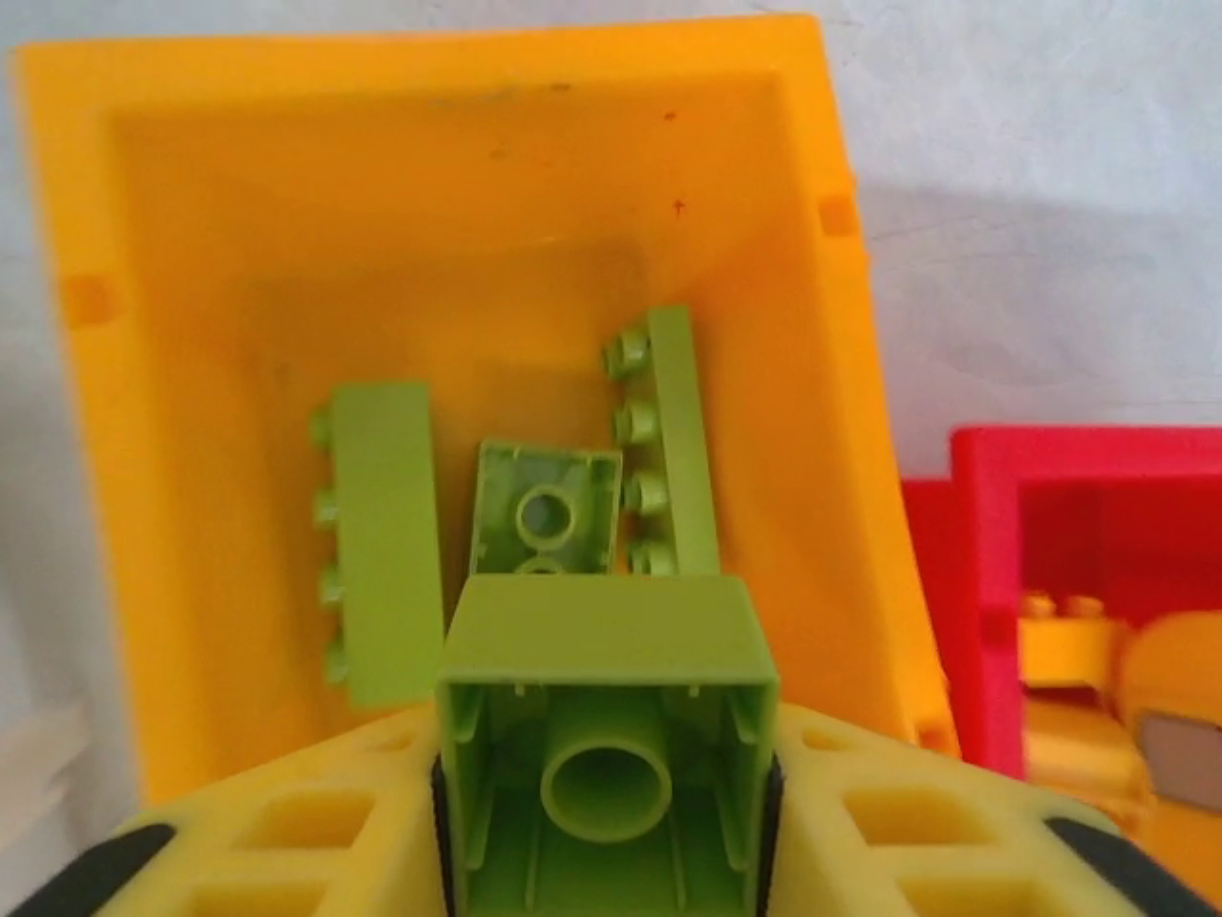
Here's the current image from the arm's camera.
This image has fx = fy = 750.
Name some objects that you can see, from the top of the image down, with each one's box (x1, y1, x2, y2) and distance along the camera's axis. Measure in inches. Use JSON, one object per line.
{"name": "orange plastic bin", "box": [17, 17, 955, 800], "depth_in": 5.3}
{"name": "red plastic bin", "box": [903, 428, 1222, 778], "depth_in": 8.4}

